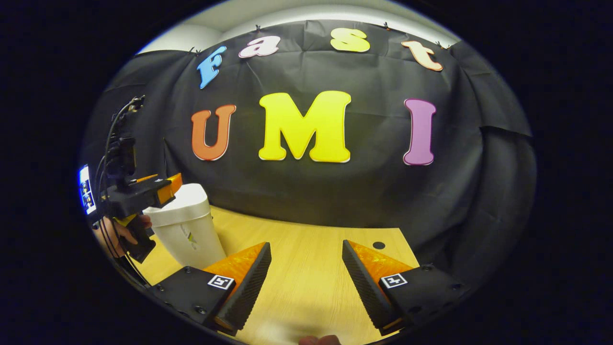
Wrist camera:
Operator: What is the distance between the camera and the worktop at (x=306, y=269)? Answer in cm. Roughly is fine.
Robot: around 42 centimeters
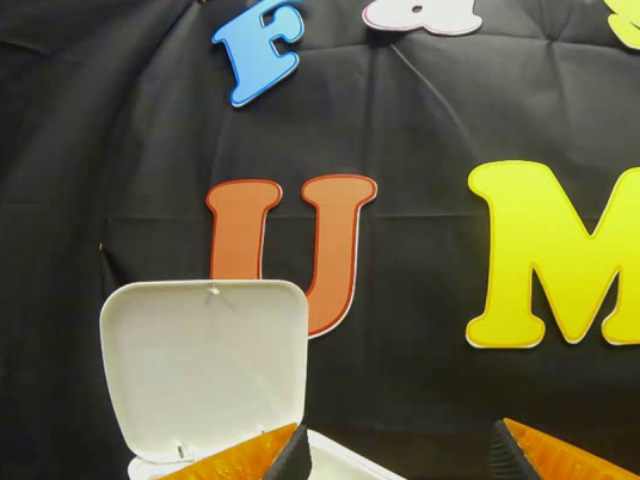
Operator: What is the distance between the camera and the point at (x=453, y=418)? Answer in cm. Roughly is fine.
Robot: around 47 centimeters
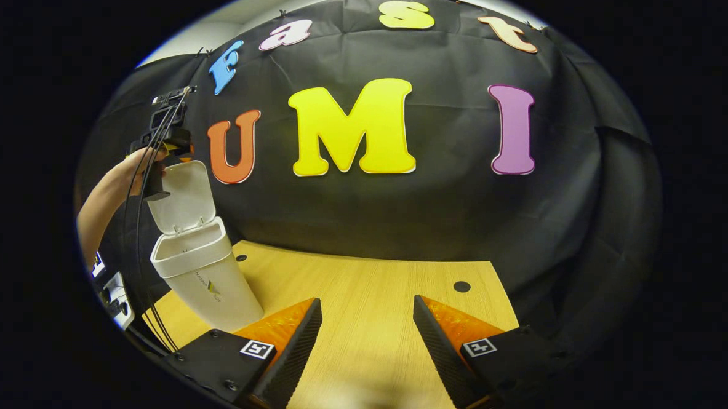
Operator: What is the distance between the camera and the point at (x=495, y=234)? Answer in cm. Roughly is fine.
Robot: around 50 centimeters
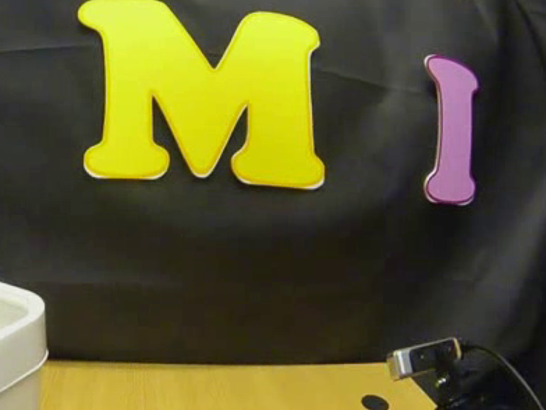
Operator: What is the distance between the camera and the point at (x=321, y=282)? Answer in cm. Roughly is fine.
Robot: around 70 centimeters
